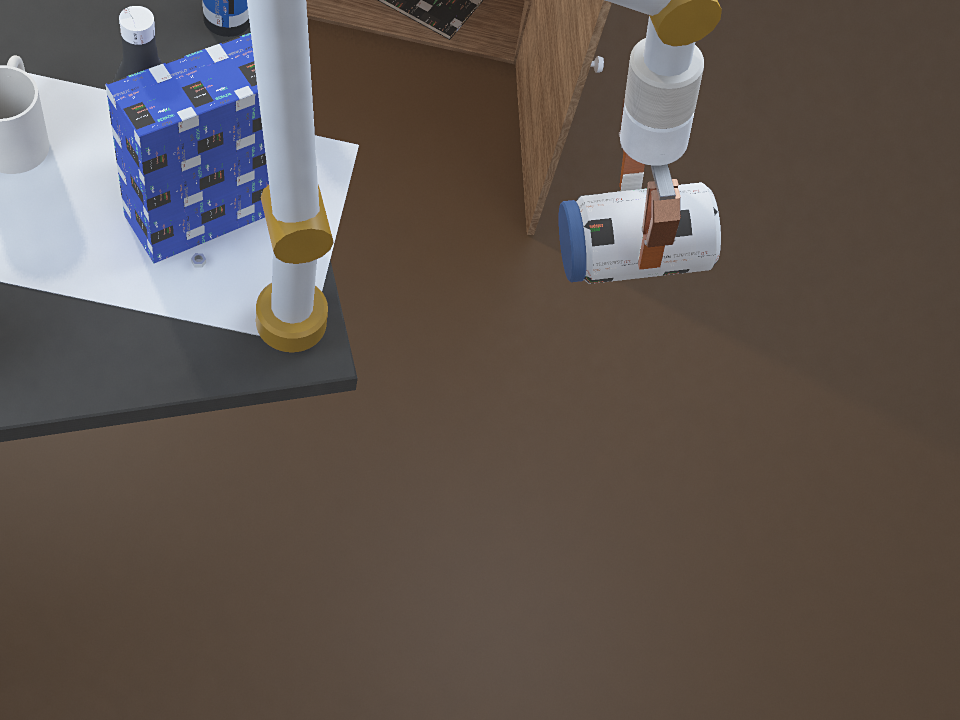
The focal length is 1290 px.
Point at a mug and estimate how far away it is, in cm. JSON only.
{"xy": [24, 128], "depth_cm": 126.7}
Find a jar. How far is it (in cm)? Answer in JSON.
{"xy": [618, 235], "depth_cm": 126.0}
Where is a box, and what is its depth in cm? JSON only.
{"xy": [190, 147], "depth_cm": 116.9}
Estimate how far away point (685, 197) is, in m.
1.27
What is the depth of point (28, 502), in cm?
211.3
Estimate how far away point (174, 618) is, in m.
2.06
